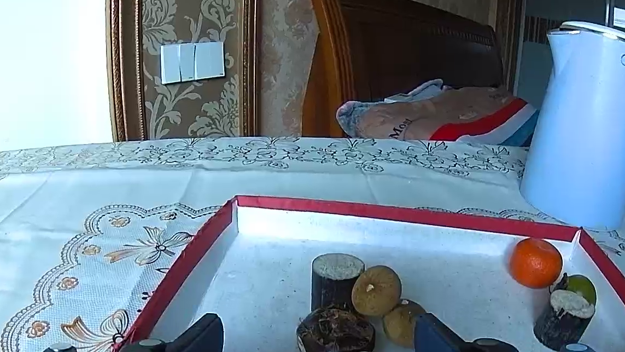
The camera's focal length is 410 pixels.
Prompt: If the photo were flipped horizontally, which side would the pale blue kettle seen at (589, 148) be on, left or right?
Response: Left

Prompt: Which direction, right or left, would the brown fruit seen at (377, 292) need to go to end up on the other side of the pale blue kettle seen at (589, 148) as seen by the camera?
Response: Right

